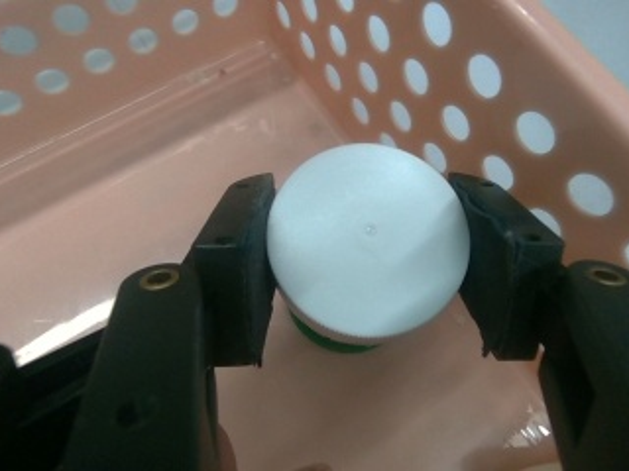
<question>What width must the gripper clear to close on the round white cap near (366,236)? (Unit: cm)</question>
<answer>Roughly 3.8cm.</answer>
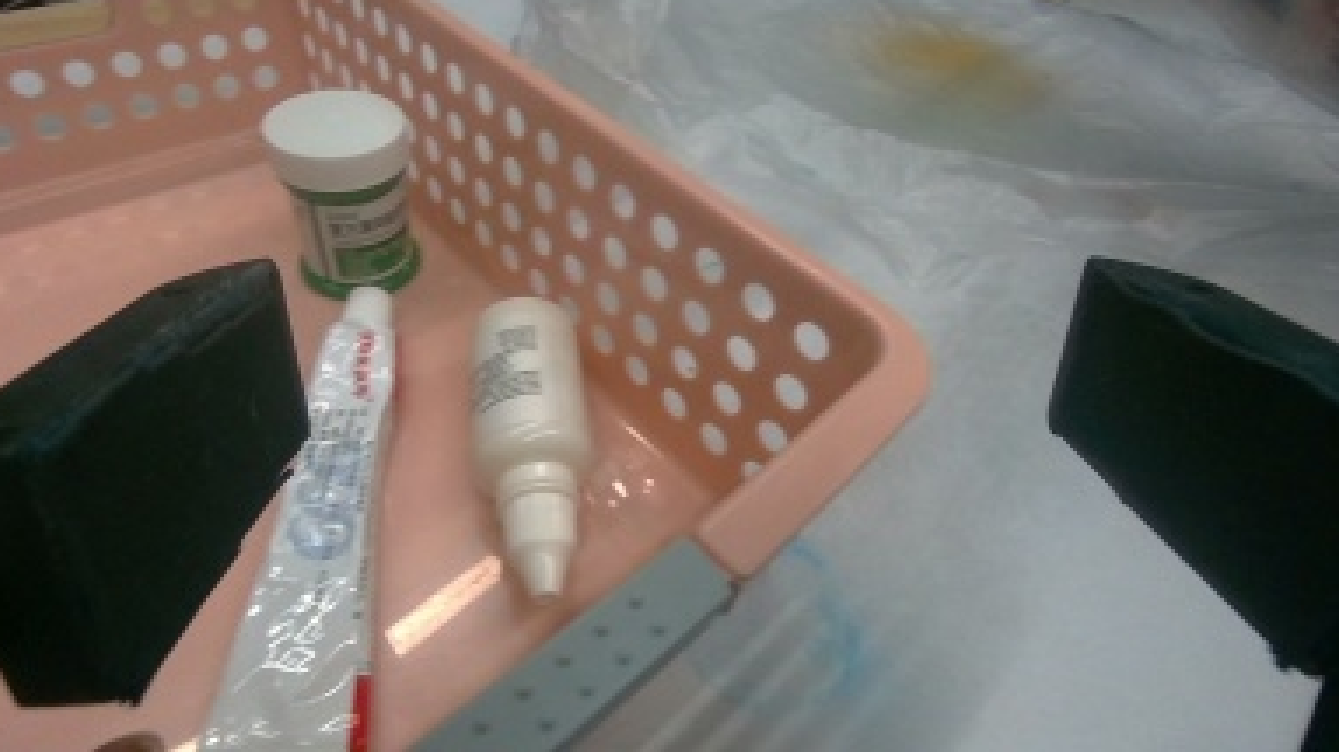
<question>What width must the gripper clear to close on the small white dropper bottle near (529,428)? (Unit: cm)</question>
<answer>Roughly 2.9cm.</answer>
